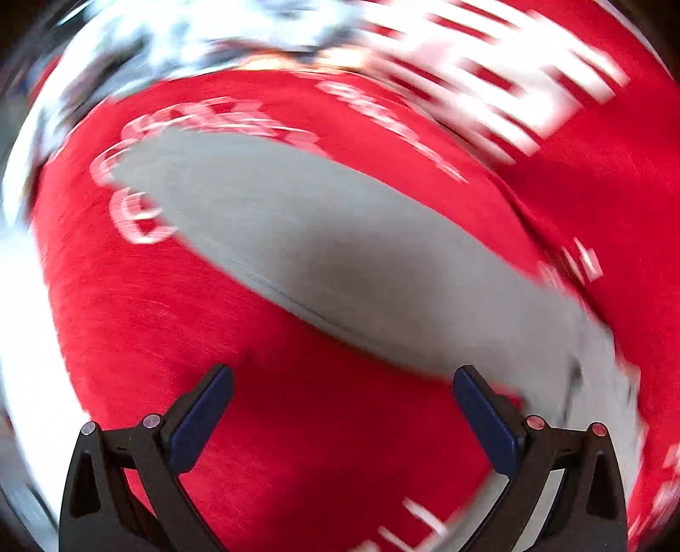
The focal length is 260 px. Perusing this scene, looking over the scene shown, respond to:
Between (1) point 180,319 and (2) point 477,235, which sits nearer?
(1) point 180,319

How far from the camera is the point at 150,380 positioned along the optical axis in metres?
0.103

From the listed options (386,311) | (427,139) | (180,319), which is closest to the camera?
(180,319)

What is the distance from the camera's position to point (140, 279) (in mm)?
116

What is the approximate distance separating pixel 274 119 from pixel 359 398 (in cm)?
22.2

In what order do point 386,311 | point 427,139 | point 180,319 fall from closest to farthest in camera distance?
point 180,319 < point 386,311 < point 427,139

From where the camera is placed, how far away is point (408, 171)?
0.210 metres

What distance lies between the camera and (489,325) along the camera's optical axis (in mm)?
162

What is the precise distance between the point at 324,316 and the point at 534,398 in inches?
6.20

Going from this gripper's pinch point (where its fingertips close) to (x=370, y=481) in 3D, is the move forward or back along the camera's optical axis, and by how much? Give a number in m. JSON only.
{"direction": "back", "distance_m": 0.024}

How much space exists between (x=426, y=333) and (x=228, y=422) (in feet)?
0.389

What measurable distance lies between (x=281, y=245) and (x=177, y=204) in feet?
0.250

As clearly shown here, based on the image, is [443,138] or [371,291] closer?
[371,291]

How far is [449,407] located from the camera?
131 millimetres

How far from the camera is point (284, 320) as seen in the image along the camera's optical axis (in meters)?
0.132

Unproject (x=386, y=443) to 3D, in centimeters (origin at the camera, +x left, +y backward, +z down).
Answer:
(-2.3, -11.7, 7.8)

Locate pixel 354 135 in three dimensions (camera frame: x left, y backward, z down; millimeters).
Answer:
(-11, -205, -139)

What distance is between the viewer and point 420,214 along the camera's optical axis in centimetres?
18.1

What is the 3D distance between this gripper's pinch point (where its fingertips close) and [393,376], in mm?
30

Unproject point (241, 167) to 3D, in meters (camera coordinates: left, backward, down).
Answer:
(0.069, -0.157, -0.084)

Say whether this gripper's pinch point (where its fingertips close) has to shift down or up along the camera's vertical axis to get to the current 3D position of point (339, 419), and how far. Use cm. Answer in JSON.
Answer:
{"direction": "down", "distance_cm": 2.9}

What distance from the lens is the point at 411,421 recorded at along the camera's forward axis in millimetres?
125

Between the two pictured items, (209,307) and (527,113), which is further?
(527,113)

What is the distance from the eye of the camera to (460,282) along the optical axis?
0.169m

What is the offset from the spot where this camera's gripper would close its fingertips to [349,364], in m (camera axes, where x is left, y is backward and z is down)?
(-0.004, -0.001, 0.003)

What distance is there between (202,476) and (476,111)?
1.264ft

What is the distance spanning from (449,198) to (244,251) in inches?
7.31
